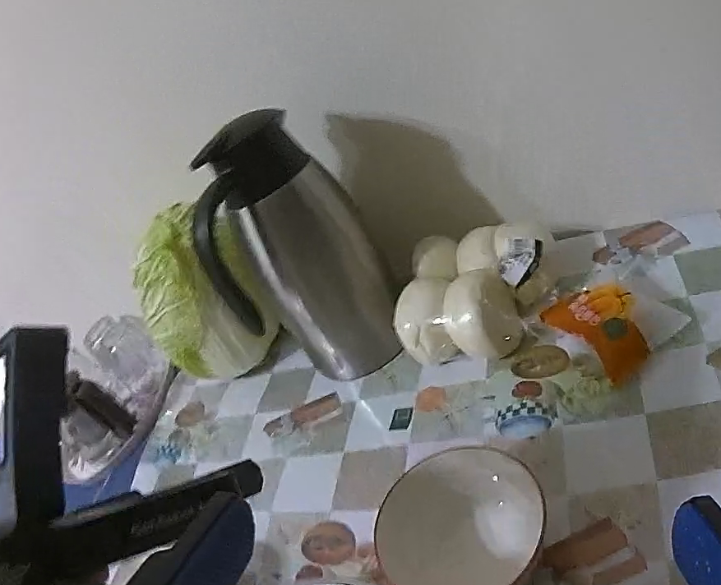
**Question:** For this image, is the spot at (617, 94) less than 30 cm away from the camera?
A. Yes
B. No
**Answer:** B.

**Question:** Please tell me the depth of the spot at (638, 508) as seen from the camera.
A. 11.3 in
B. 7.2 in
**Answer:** A.

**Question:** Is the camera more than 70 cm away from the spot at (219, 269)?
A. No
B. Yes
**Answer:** A.

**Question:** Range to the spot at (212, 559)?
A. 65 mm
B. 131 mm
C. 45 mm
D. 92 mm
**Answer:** D.

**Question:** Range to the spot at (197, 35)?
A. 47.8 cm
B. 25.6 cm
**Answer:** A.

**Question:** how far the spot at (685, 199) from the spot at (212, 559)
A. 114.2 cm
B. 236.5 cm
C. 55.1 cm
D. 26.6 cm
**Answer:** C.

